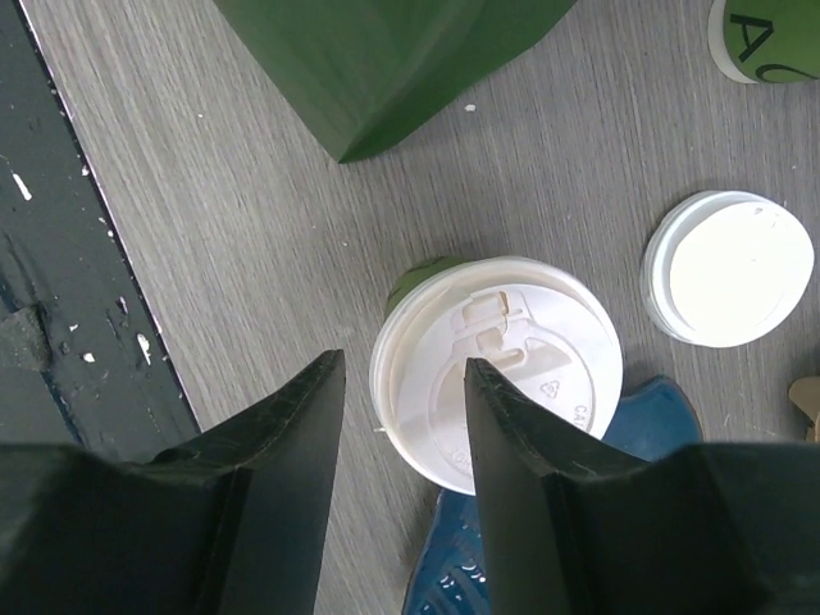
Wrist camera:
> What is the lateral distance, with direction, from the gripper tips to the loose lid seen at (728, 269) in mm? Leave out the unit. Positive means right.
+177
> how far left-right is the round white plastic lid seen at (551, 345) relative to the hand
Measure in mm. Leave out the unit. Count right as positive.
+49
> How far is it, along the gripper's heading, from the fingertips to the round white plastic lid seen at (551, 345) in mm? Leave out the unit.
16
